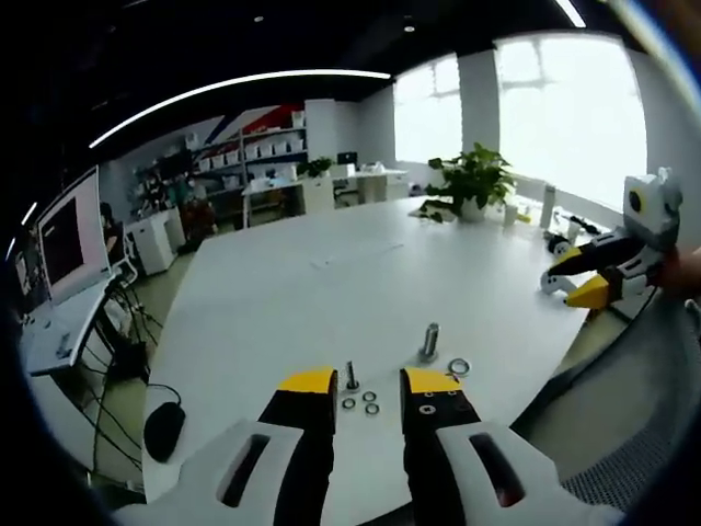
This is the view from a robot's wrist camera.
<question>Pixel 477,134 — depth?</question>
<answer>It's 2.31 m away.</answer>
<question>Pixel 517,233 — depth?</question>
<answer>It's 0.83 m away.</answer>
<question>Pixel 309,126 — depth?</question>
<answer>It's 4.56 m away.</answer>
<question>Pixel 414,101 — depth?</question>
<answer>It's 3.21 m away.</answer>
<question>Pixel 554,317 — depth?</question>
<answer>It's 0.38 m away.</answer>
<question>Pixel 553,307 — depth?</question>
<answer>It's 0.41 m away.</answer>
